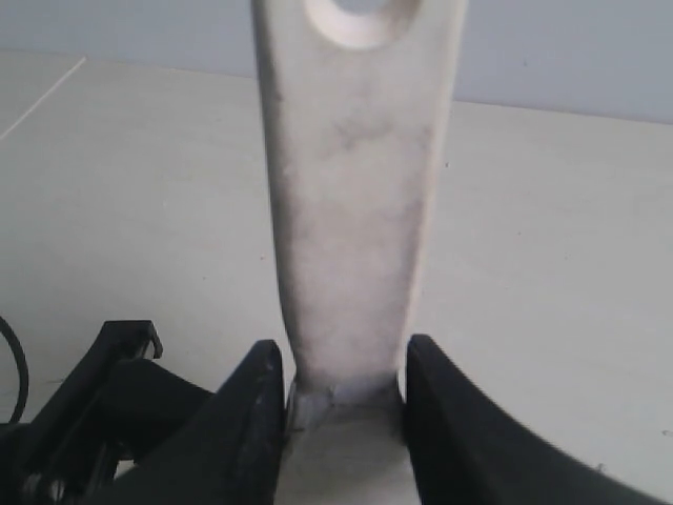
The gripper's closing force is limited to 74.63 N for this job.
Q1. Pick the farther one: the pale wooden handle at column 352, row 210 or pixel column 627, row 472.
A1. pixel column 627, row 472

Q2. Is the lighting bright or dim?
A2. Fairly dim and soft

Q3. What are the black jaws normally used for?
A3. Gripping and holding objects

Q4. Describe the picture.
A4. A black gripper holds a pale, flat, handle-like piece with a round hole near its top, above a light grey surface.

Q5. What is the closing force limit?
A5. The closing force limit is 74.63 N.

